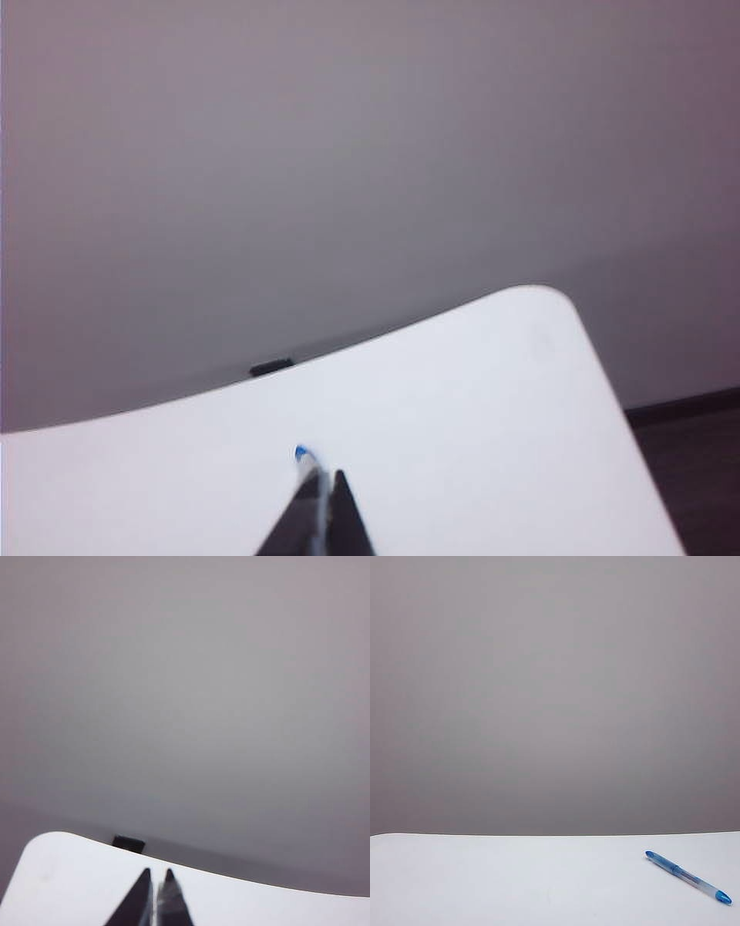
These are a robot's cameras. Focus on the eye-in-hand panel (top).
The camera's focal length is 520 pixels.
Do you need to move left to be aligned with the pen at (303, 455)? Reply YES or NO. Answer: YES
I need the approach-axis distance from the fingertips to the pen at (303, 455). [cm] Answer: Around 23.4 cm
